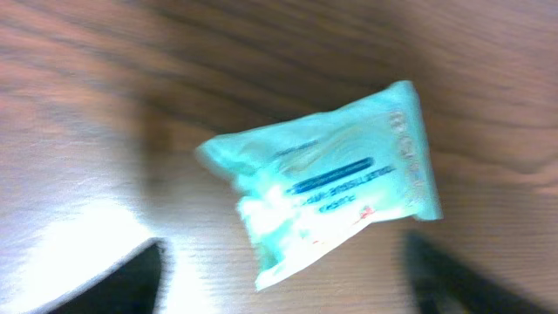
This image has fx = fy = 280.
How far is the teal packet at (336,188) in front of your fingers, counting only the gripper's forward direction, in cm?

5.5

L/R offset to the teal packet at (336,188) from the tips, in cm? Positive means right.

+3.1

